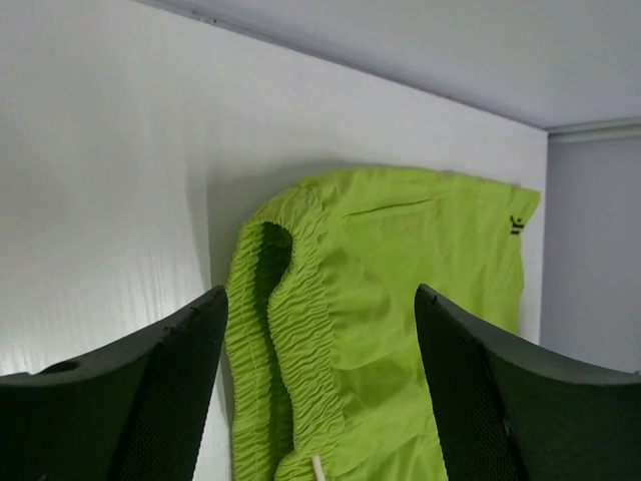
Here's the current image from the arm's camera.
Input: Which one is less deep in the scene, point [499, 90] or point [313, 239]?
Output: Point [313, 239].
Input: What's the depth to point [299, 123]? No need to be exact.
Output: 26 centimetres.
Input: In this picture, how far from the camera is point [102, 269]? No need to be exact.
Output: 18 centimetres.
